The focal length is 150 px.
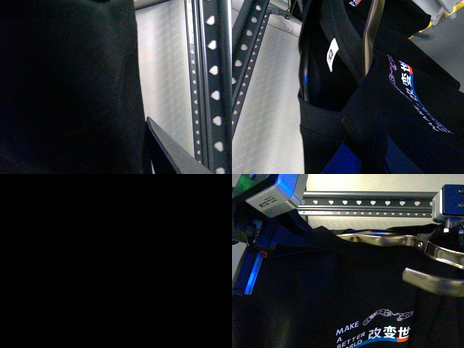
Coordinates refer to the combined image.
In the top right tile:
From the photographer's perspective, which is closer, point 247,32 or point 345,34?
point 345,34

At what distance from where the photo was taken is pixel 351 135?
0.069 m

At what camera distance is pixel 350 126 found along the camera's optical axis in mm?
69

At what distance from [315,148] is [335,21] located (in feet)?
0.372

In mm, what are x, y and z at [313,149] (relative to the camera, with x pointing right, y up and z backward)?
(-26, -45, -109)

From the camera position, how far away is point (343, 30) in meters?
0.127

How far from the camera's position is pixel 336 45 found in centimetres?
13.6

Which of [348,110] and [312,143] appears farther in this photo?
[312,143]

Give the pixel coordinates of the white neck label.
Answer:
(332, 54)

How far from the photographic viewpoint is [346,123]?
0.069 meters

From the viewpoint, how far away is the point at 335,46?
0.138 meters

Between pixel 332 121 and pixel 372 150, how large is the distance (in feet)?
0.139

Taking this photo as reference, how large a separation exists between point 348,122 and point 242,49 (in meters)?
0.535

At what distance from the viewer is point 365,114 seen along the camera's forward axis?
6.9cm

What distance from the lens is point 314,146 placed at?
10.8 centimetres

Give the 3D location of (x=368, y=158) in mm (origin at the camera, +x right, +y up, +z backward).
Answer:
(9, -32, -66)

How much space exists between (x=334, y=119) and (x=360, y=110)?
0.038m

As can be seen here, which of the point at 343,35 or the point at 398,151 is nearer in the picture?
the point at 398,151
